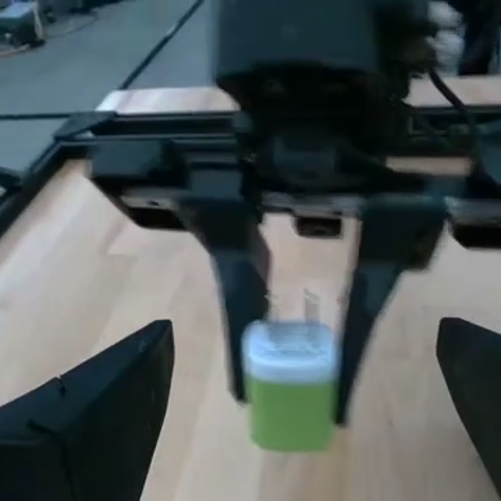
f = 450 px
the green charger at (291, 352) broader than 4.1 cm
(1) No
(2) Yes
(1)
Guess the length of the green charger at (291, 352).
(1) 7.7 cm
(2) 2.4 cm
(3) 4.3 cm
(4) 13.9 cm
(3)
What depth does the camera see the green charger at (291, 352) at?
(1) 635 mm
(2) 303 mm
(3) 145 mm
(3)
